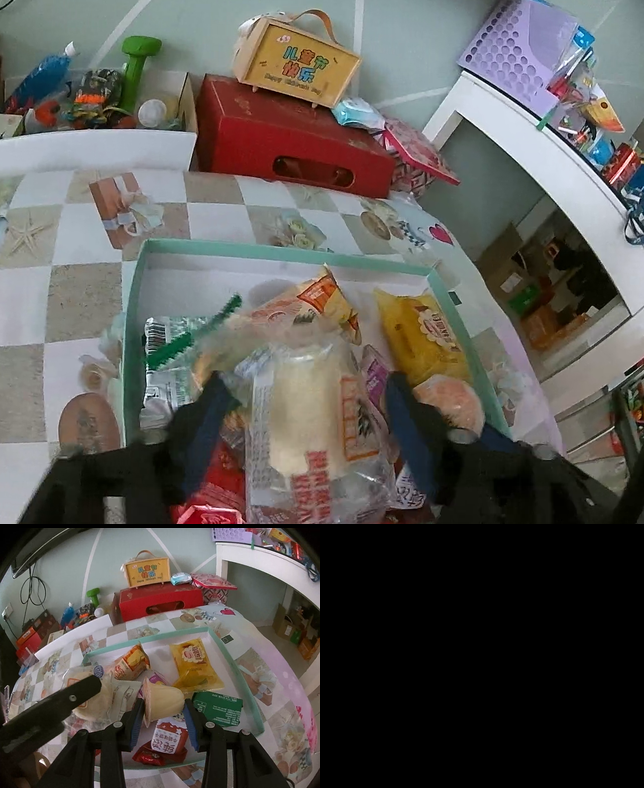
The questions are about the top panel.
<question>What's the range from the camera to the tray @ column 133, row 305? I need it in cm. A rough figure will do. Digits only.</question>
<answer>16</answer>
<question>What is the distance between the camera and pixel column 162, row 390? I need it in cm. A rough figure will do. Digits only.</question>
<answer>13</answer>
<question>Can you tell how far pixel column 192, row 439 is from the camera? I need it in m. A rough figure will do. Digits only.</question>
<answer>0.07</answer>
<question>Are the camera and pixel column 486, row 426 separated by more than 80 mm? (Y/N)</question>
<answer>Y</answer>
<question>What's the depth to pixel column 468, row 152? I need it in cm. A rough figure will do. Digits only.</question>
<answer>95</answer>
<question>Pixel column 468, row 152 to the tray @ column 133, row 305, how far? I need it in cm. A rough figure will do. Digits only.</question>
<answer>109</answer>
